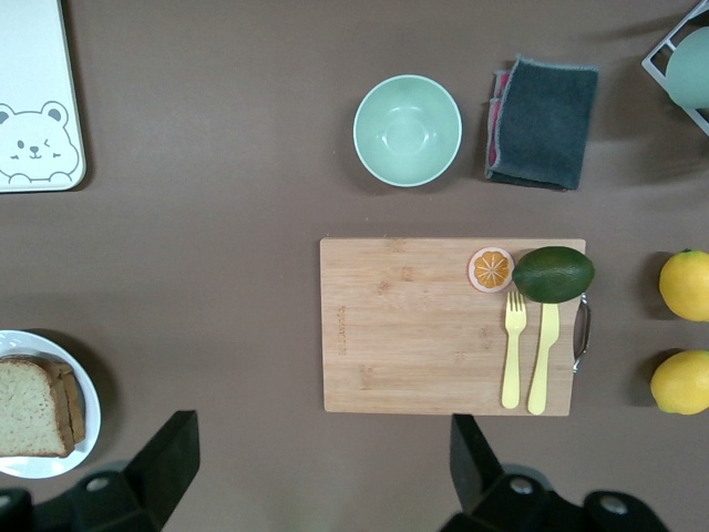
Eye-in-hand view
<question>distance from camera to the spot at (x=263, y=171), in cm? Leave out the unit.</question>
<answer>55.0</answer>
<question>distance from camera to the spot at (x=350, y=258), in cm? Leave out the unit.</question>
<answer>55.1</answer>
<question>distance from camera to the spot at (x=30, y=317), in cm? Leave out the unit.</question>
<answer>60.9</answer>
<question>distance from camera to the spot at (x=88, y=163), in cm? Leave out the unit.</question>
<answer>56.3</answer>
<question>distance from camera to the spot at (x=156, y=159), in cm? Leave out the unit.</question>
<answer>55.6</answer>
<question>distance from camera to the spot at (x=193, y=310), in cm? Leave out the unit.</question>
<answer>59.1</answer>
